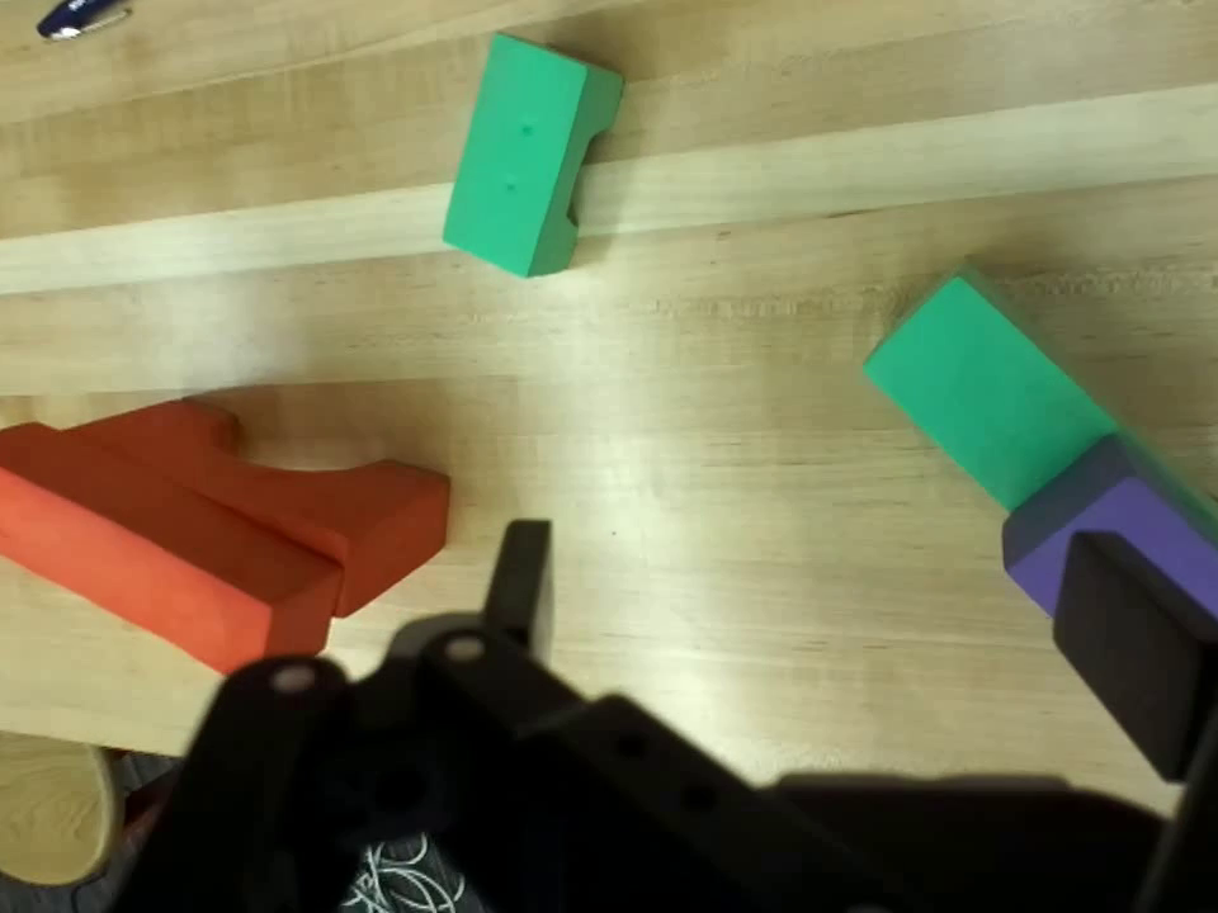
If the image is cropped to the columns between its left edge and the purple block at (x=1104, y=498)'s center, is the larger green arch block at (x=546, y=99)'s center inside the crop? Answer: yes
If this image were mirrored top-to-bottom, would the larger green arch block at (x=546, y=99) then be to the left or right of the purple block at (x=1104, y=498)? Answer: left
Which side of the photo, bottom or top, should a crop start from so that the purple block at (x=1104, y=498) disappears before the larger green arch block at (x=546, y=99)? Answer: bottom
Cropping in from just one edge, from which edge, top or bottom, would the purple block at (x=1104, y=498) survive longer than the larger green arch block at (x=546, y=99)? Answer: top
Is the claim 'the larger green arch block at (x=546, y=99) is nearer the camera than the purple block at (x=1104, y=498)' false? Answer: yes
